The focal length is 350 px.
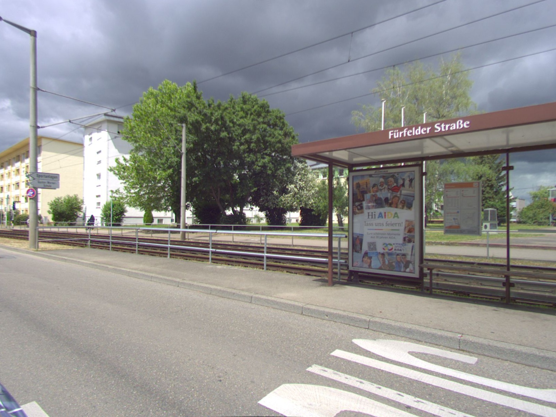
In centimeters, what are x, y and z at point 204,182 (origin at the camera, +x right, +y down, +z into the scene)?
(-561, -192, 2619)

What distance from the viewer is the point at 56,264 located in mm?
10284

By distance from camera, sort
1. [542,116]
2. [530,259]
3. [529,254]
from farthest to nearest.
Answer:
[529,254] > [530,259] > [542,116]

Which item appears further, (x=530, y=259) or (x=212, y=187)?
(x=212, y=187)

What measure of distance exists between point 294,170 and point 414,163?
2383 cm

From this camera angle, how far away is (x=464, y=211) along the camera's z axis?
565 centimetres

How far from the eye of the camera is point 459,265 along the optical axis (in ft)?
18.2

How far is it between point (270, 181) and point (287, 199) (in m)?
3.83

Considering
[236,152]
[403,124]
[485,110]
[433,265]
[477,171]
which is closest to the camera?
[485,110]

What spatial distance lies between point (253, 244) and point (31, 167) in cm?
6061

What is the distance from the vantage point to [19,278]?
309 inches

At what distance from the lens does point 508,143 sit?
5333 millimetres

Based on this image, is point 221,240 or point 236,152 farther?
point 236,152

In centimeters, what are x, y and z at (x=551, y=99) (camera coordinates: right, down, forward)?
(278, -108, 367)

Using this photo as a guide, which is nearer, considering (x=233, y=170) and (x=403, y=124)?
(x=403, y=124)

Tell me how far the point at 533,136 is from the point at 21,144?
241ft

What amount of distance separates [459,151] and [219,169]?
22.6 meters

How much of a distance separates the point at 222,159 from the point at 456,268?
21.1 meters

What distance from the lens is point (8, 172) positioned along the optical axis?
231ft

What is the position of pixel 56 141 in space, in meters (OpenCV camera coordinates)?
(-37.37, -11.01, 56.58)

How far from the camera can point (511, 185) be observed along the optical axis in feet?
17.3

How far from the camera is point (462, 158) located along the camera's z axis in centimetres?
571

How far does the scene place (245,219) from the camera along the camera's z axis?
93.7ft
